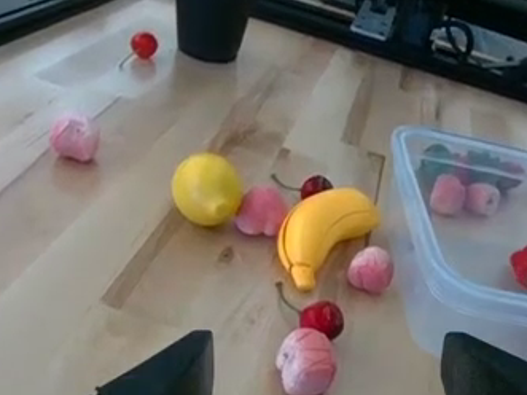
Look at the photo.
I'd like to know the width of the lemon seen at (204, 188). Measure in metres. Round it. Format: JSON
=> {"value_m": 0.05}
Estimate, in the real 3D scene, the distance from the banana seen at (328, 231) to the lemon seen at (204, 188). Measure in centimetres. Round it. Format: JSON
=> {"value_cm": 10}
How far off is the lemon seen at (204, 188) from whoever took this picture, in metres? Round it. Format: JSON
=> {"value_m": 0.38}
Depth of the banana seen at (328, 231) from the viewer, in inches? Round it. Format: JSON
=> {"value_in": 15}
